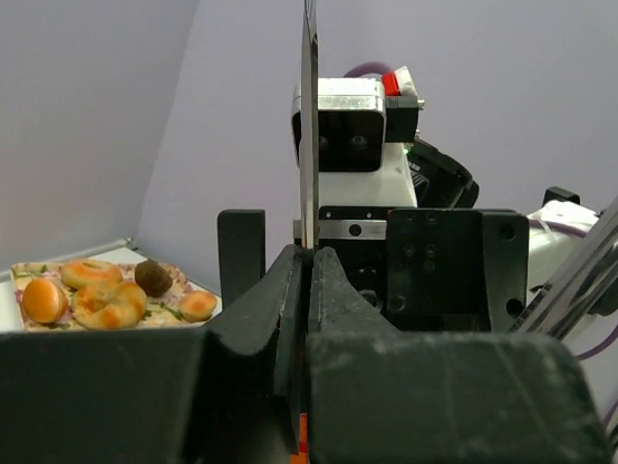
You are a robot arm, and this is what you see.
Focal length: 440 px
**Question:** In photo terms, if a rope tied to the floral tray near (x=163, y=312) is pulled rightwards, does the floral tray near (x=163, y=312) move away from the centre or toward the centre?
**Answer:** toward the centre

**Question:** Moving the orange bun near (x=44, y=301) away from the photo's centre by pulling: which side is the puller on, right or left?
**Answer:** left

